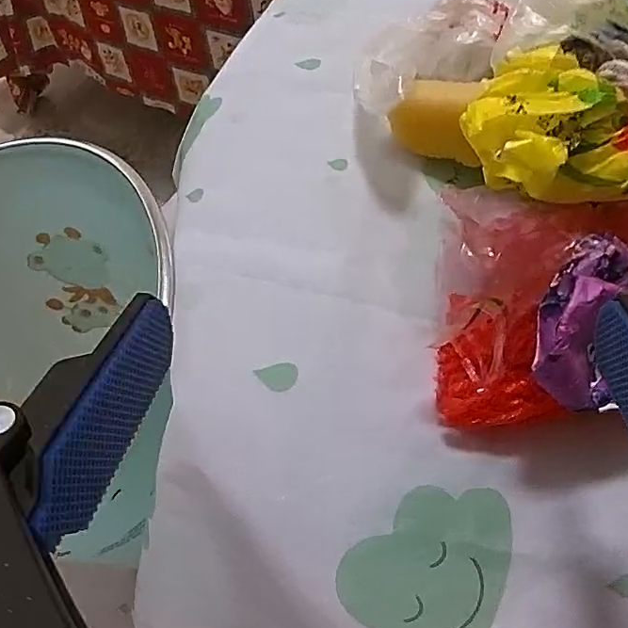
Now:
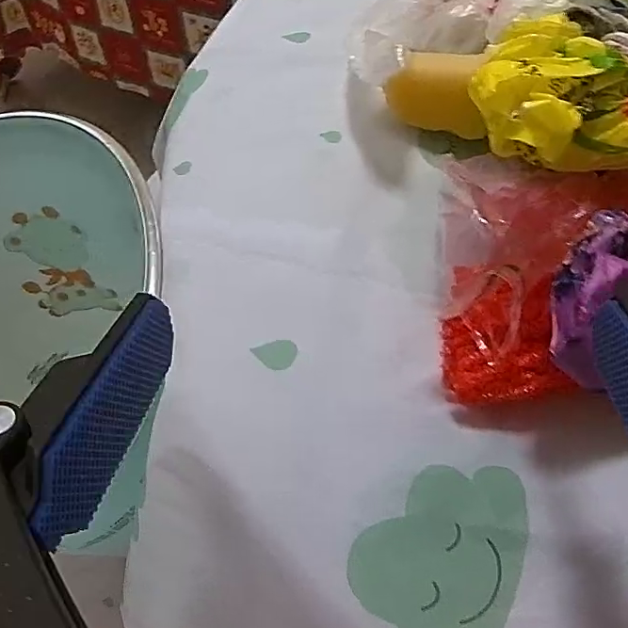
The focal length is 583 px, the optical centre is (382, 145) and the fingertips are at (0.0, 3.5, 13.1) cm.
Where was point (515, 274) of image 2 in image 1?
[498, 308]
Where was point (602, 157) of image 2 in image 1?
[593, 189]
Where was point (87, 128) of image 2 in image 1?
[104, 155]
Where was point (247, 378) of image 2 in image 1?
[250, 399]
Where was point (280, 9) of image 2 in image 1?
[292, 36]
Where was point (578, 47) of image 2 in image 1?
[570, 81]
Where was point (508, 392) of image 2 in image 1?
[496, 417]
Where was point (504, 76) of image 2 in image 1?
[491, 114]
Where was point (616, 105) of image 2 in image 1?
[607, 138]
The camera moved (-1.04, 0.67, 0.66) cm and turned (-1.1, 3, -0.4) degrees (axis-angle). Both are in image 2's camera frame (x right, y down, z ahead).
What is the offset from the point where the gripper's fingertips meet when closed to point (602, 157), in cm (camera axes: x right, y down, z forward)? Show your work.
Match in image 1: (593, 189)
Lens distortion: small
With the camera's turn undone = (593, 189) rotated by (1.1, -3, 0.4) degrees = (559, 178)
Parallax in x = 559 − 602 = -43 px
Pixels from centre = 559 − 382 = 177 px
Depth = (focal length × move right − pixels from centre × move ahead) / parallax = (583 × (-1.04) − 177 × 0.66) / (-43) = (-606.32 − 116.82) / (-43) = -723.14 / (-43) = 16.8 cm
Right of the camera ≈ 6.7 cm
Down from the camera ≈ 0.4 cm
Offset = (right, down, depth) − fingertips = (6.7, 0.4, 16.8) − (0.0, 3.5, 13.1) = (6.7, -3.1, 3.7) cm
Is that point where the fingertips would close? no
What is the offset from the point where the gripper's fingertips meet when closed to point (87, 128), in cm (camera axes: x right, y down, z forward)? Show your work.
Match in image 1: (104, 155)
Lens distortion: too large to triangulate
Estimated depth ≈ 24.6 cm
Right of the camera ≈ -13.7 cm
Down from the camera ≈ -0.8 cm
Offset = (right, down, depth) − fingertips = (-13.7, -0.8, 24.6) − (0.0, 3.5, 13.1) = (-13.7, -4.3, 11.5) cm
Is that point where the fingertips would close? no
